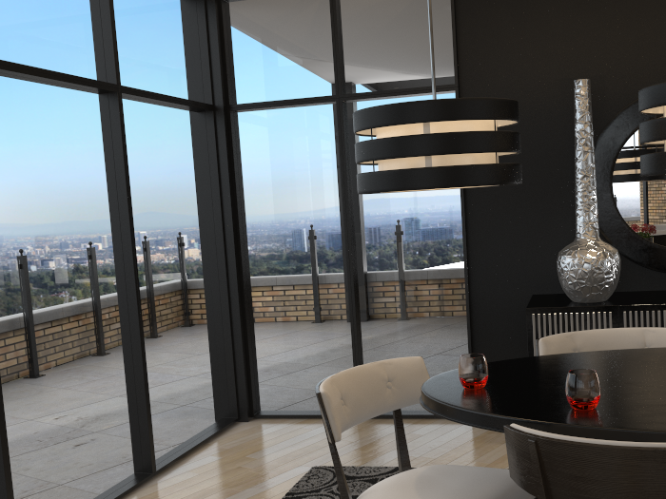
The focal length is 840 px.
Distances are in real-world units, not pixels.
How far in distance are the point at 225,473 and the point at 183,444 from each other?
544mm

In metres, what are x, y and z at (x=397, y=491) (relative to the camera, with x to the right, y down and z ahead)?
(0.21, 0.80, 2.72)

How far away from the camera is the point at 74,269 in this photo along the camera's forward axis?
4.00 m

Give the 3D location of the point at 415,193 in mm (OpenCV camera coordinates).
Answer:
(511, -346, 5202)

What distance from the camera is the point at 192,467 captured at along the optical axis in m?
4.61

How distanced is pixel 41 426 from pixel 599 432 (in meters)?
2.52

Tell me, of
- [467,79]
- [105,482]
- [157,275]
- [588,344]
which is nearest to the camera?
[588,344]

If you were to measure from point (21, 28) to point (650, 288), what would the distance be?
3.59 m

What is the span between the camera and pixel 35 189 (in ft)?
12.3

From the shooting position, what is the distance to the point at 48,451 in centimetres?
373

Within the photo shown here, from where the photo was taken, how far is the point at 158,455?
462 centimetres

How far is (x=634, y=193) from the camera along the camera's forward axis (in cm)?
482

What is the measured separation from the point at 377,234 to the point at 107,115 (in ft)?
5.90

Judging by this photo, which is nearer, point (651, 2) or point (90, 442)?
point (90, 442)

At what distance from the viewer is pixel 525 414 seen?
231 cm

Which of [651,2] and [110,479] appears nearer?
[110,479]

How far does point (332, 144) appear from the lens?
5327mm

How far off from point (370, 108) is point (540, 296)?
271 centimetres

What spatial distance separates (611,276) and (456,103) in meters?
2.35

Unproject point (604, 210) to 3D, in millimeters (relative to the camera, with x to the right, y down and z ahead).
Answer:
(1593, -229, 4866)

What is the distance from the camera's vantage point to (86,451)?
3.99 metres

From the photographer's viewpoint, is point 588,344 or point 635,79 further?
point 635,79

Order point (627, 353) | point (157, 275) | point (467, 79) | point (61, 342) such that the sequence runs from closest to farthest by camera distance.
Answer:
point (627, 353), point (61, 342), point (157, 275), point (467, 79)
